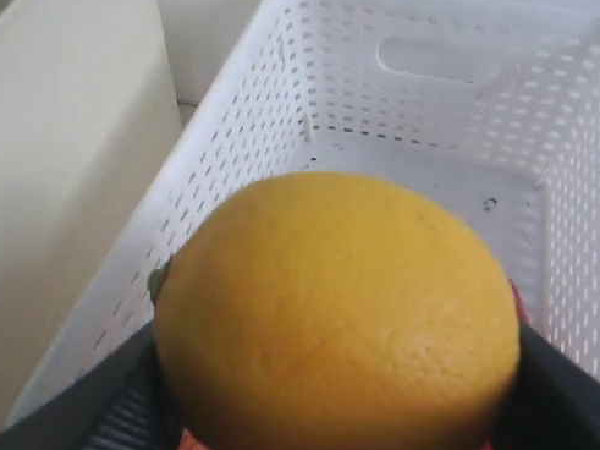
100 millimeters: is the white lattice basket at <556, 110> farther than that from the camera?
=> Yes
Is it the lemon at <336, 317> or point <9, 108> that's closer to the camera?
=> The lemon at <336, 317>
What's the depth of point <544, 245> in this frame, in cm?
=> 26 centimeters
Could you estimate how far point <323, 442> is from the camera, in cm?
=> 8 centimeters
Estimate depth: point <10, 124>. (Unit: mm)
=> 160 millimeters
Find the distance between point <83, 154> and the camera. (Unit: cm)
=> 20 centimeters
